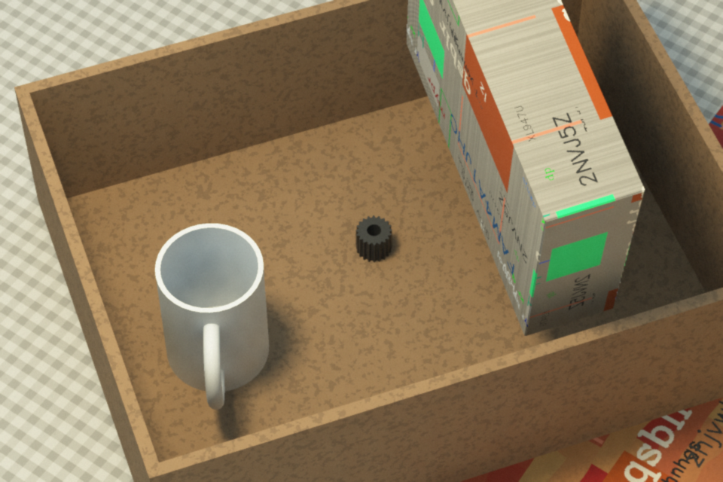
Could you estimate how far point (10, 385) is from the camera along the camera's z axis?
138.3 cm

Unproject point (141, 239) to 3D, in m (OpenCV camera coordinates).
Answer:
(-0.147, -0.001, 1.446)

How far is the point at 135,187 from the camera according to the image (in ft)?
4.83

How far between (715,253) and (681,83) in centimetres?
11.0

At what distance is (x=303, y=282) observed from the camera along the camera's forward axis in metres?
1.43

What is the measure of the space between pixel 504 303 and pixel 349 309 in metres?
0.10

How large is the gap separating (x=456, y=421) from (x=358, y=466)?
64mm

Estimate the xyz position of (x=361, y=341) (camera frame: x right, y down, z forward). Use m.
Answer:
(0.000, 0.065, 1.398)

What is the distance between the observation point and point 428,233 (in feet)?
4.75

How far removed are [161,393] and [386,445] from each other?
17.7cm

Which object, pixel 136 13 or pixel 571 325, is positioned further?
pixel 136 13

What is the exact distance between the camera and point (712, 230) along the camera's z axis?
1376 millimetres

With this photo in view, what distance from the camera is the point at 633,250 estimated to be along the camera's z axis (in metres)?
1.44

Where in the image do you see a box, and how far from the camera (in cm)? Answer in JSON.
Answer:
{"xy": [531, 150], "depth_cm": 119.1}

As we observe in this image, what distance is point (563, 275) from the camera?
1250mm

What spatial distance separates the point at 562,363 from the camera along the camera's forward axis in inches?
49.93

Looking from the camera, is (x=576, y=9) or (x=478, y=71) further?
(x=576, y=9)

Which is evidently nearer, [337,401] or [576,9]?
[337,401]
